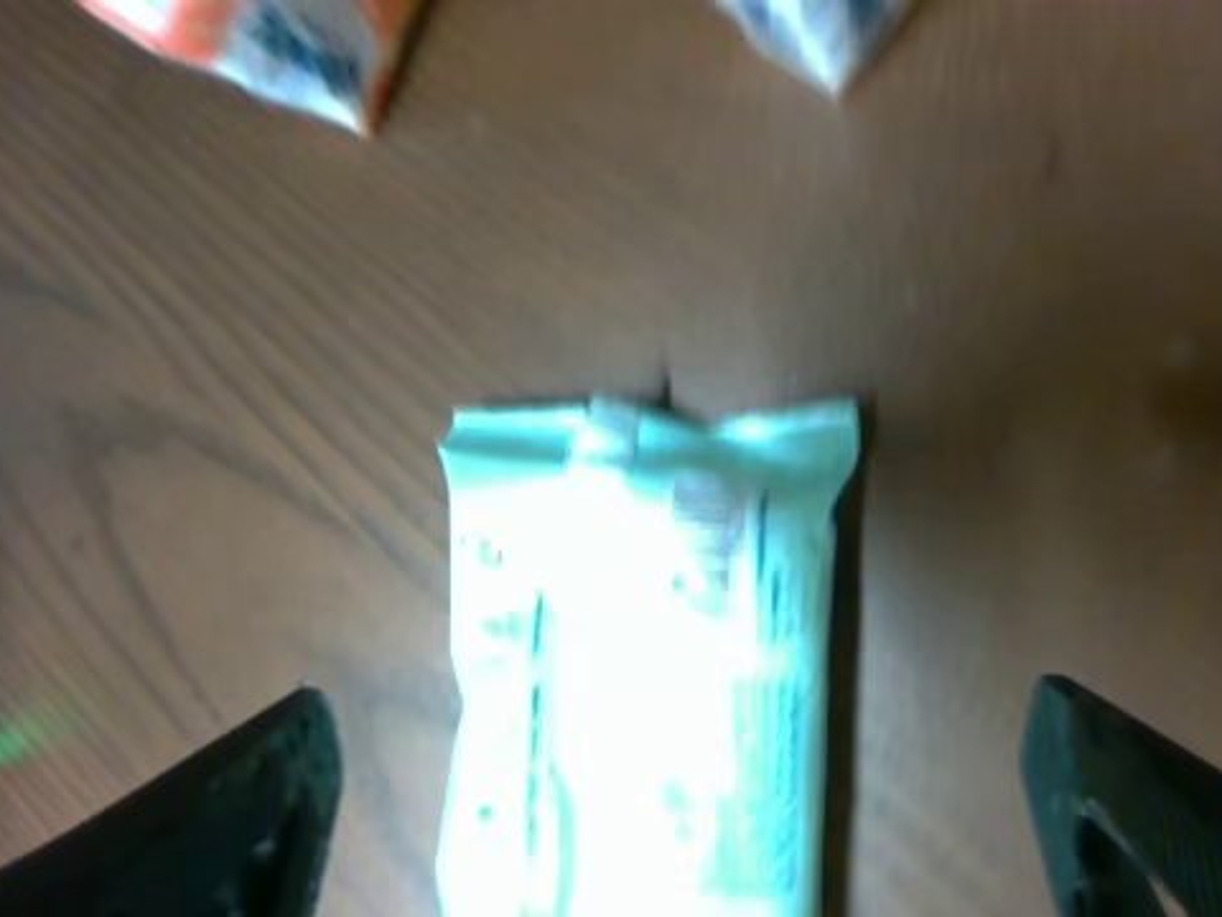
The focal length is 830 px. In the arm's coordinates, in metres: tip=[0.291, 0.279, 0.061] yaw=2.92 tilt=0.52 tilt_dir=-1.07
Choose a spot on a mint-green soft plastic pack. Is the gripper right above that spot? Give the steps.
Mint-green soft plastic pack: pixel (637, 520)
Going straight down, the gripper lands at: (777, 636)
Error right in the picture ≈ -0.026 m
Error up in the picture ≈ 0.020 m
Picture right, in the arm's axes = (cos(yaw), sin(yaw)) = (cos(2.92), sin(2.92)) = (-0.976, 0.220)
Picture up, in the arm's axes = (-sin(yaw), cos(yaw)) = (-0.220, -0.976)
Move = error right × picture right + error up × picture up = -0.026 × (-0.976, 0.220) + 0.020 × (-0.220, -0.976) = (0.021, -0.025) m
New position = tip + move = (0.291, 0.279) + (0.021, -0.025) = (0.312, 0.254) m
Length of the move = √(0.021² + (-0.025)²) = 0.033 m
Lined up (within 0.02 m)? 0.033 ≥ 0.02, so no
